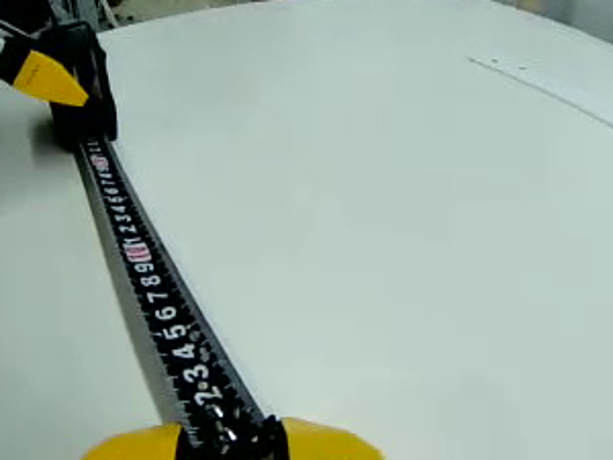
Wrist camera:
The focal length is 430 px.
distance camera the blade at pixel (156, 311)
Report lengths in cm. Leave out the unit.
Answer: 15
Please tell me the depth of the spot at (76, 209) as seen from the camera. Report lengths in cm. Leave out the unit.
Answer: 22
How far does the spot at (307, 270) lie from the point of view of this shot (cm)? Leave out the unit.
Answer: 19
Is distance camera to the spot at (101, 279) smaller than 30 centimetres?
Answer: Yes
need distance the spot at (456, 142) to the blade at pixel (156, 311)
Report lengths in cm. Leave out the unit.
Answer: 23
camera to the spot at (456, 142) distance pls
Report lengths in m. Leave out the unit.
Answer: 0.29
